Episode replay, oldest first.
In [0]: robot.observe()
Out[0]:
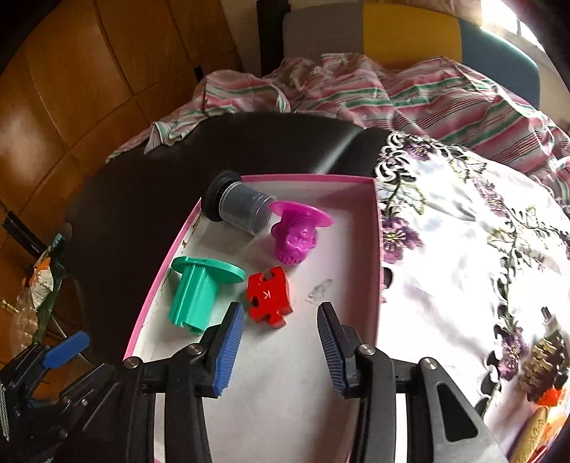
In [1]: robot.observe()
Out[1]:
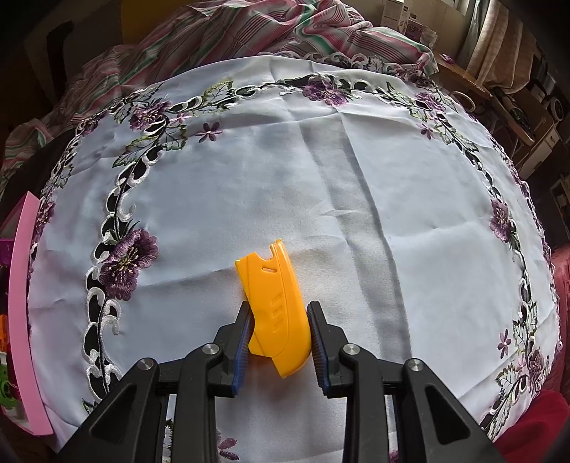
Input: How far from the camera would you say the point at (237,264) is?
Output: 11.1 centimetres
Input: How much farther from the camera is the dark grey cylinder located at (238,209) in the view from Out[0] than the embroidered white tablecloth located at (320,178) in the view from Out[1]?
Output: 3.1 centimetres
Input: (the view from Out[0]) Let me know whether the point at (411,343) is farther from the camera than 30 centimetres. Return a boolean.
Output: false
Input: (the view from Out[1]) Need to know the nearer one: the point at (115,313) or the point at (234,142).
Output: the point at (115,313)
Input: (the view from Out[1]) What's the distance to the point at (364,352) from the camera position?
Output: 7.4 centimetres
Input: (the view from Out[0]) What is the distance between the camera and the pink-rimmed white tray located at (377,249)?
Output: 15.5 centimetres
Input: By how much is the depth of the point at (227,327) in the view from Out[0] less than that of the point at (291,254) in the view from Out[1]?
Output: 5.1 centimetres
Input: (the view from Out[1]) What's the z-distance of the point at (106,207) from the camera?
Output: 15.5 centimetres
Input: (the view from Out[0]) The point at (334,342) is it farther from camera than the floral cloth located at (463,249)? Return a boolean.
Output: false
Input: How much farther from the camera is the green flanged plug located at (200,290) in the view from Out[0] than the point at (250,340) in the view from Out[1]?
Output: 6.5 centimetres
